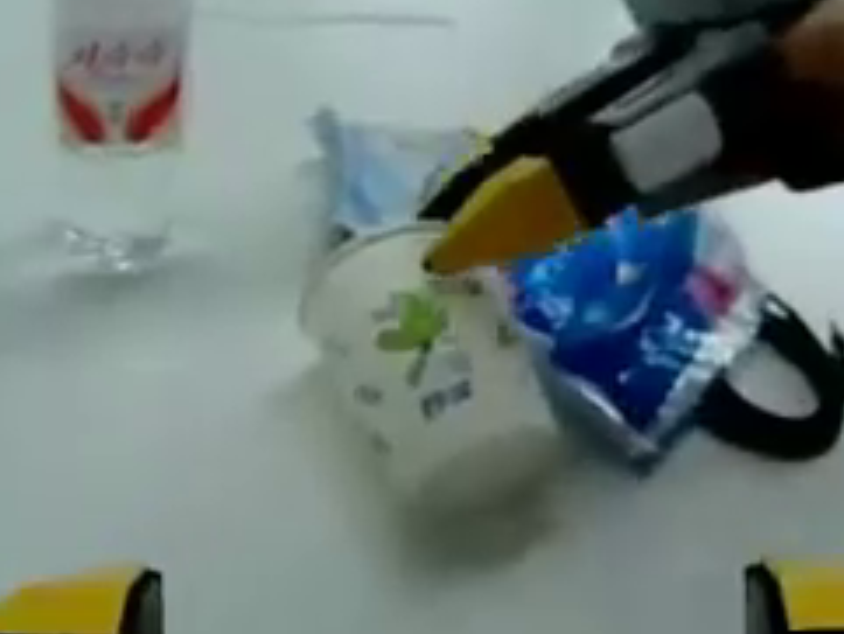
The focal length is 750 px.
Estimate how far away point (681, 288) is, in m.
0.34
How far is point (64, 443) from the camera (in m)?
0.22
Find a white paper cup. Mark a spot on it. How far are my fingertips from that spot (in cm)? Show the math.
Where the fingertips would meet: pixel (412, 548), depth ≈ 12.4 cm
White paper cup: pixel (422, 352), depth ≈ 22.5 cm
Ahead = object depth - fingertip depth = 22.5 - 12.4 = 10.1 cm
Right of the fingertips ≈ 0.1 cm
Down from the fingertips ≈ -2.3 cm
Distance = √(ahead² + right² + down²) = √(10.1² + 0.1² + (-2.3)²) = 10.4 cm
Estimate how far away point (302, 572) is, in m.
0.21
